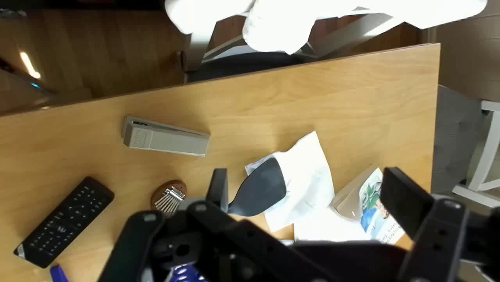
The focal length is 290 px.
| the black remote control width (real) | 56 mm. |
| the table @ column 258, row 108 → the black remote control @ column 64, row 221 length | 364 mm. |
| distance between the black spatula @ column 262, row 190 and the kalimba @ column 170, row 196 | 170 mm. |
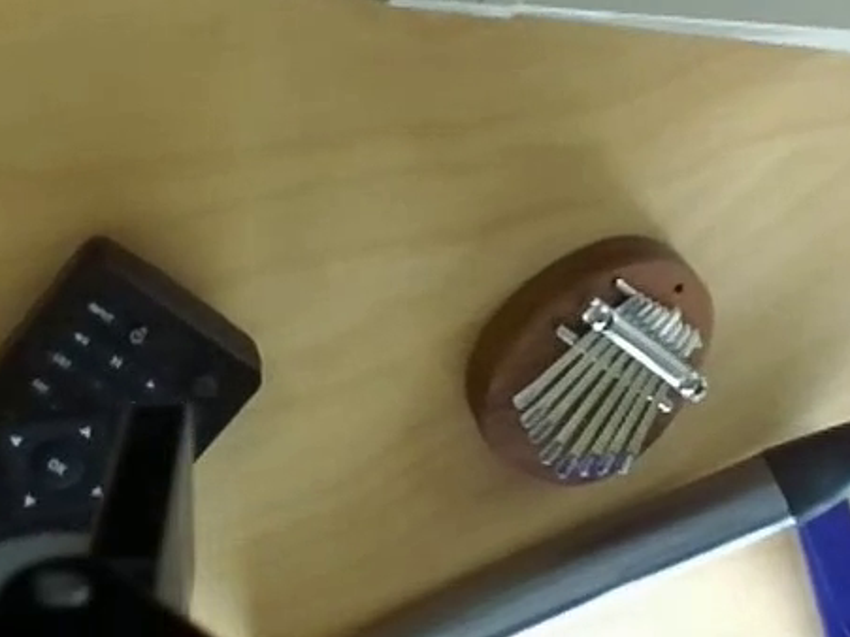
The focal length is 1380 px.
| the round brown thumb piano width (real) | 69 mm. |
